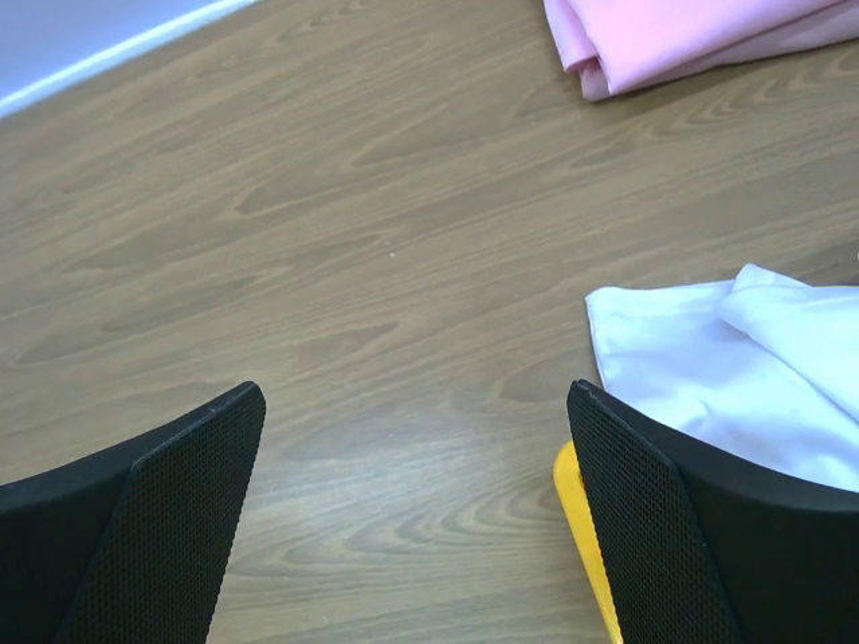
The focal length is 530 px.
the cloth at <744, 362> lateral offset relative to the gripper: 151 millimeters to the right
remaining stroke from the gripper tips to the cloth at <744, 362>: 61 millimeters
